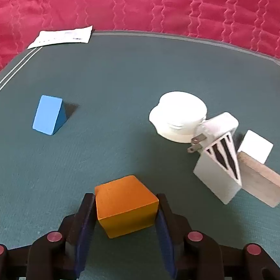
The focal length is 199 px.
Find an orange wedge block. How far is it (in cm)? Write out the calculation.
Location: (124, 204)
Endpoints: (97, 215), (155, 195)
Span in pixels = √((155 - 97)² + (215 - 195)²) = 61 px
Real span ≈ 3.3 cm
Depth = focal length × real span / span in pixels = 199 × 3.3 / 61 = 10.8 cm
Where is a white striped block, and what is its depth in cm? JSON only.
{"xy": [219, 170], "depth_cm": 13.5}
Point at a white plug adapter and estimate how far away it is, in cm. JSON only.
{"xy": [218, 130], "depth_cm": 16.2}
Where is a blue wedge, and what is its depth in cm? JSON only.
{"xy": [48, 114], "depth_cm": 19.0}
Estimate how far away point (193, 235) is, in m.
0.07
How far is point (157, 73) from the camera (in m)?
0.28
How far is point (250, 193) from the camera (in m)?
0.15
